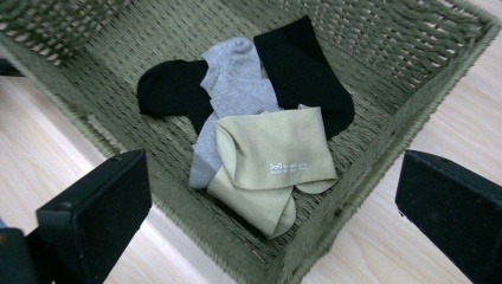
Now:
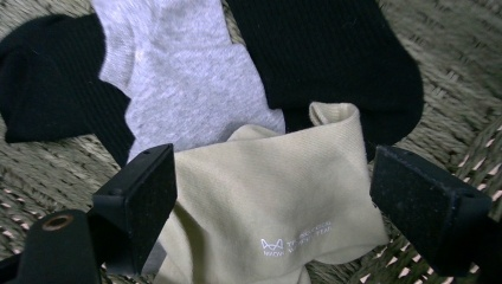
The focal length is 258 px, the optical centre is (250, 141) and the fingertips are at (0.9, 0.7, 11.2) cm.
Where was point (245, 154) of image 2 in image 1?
[266, 120]
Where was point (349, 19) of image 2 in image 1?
[318, 73]
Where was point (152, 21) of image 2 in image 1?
[228, 64]
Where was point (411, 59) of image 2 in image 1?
[348, 93]
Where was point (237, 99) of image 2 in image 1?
[263, 101]
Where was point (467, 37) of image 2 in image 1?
[373, 86]
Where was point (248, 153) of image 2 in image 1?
[268, 119]
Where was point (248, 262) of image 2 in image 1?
[262, 175]
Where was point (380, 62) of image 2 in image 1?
[332, 92]
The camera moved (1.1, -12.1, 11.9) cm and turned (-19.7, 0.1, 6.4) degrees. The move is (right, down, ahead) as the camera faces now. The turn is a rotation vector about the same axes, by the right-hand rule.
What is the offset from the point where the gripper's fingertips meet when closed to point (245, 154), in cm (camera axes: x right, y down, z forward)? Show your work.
In image 1: (266, 120)
Lens distortion: small
Corrected for the turn = (266, 120) rotated by (19.7, -0.1, -6.4) degrees = (259, 23)
Shift in y = 23 − 154 = -131 px
Pixels from centre = 23 − 141 = -118 px
Depth = (focal length × move down − pixels from centre × move ahead) ÷ shift = (258 × (-12.1) − (-118) × 11.9) ÷ (-131) = (-3121.8 − (-1404.2)) ÷ (-131) = -1717.6 ÷ (-131) = 13.1 cm
Right of the camera = (x − centre x) × depth ÷ focal length = (245 − 250) × 13.1 ÷ 258 = -0.3 cm
Down from the camera = (y − centre y) × depth ÷ focal length = (154 − 141) × 13.1 ÷ 258 = 0.7 cm
From the fingertips = (right, down, depth) − fingertips = (-0.3, 0.7, 13.1) − (0.9, 0.7, 11.2) = (-1.2, 0.0, 1.9) cm
Between the fingers? no
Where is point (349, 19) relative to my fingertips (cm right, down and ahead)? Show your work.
In image 1: (318, 73)
Lens distortion: small
Corrected for the turn = (318, 73) rotated by (19.7, -0.1, -6.4) degrees = (315, -45)
Shift in y = -45 − 19 = -64 px
Pixels from centre = -45 − 141 = -186 px
Depth = (focal length × move down − pixels from centre × move ahead) ÷ shift = (258 × (-12.1) − (-186) × 11.9) ÷ (-64) = (-3121.8 − (-2213.4)) ÷ (-64) = -908.4 ÷ (-64) = 14.2 cm
Right of the camera = (x − centre x) × depth ÷ focal length = (349 − 250) × 14.2 ÷ 258 = 5.4 cm
Down from the camera = (y − centre y) × depth ÷ focal length = (19 − 141) × 14.2 ÷ 258 = -6.7 cm
From the fingertips = (right, down, depth) − fingertips = (5.4, -6.7, 14.2) − (0.9, 0.7, 11.2) = (4.5, -7.4, 3.0) cm
Between the fingers? no
